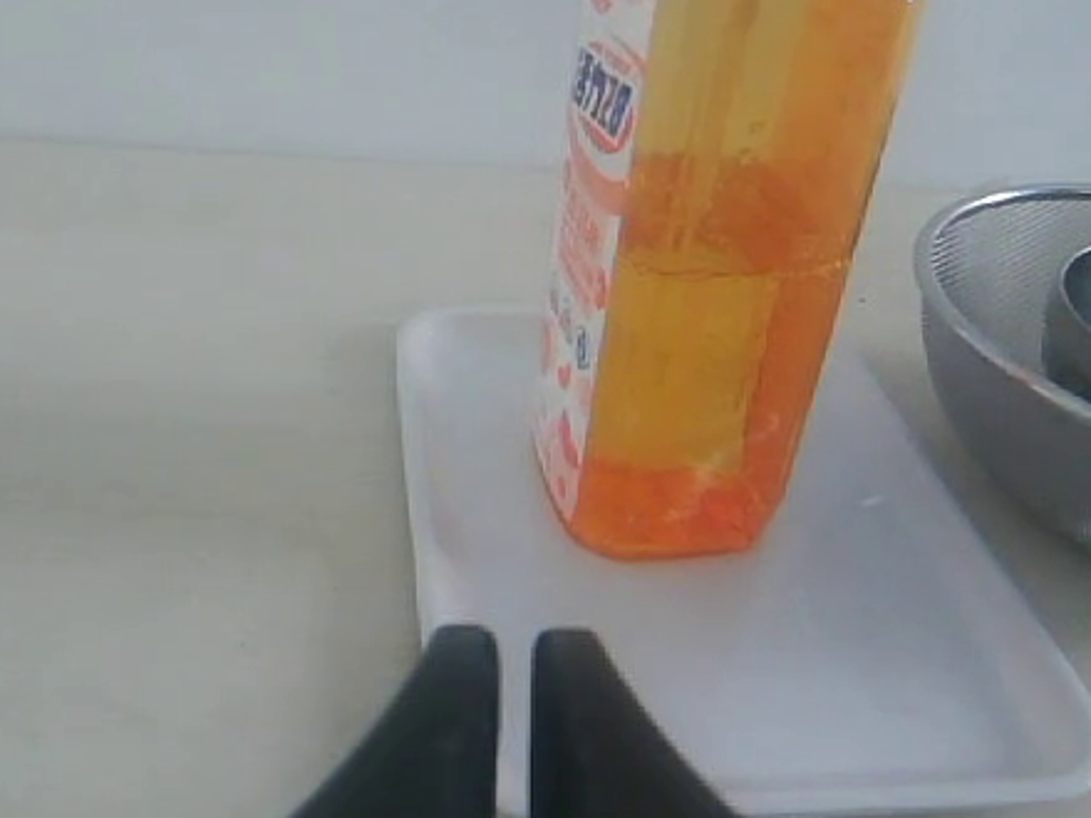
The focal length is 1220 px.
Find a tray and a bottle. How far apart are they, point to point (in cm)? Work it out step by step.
Tray: at (861, 665), depth ~ 37.7 cm
Bottle: at (725, 239), depth ~ 34.3 cm
Gap in the image plane ~ 13.5 cm
Depth gap = 37.7 - 34.3 = 3.4 cm
Distance = sqrt(gap in the image plane**2 + depth gap**2) = sqrt(13.5**2 + 3.4**2) = 13.9 cm
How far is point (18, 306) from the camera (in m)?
0.50
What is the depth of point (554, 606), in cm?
38.6
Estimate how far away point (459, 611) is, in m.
0.38
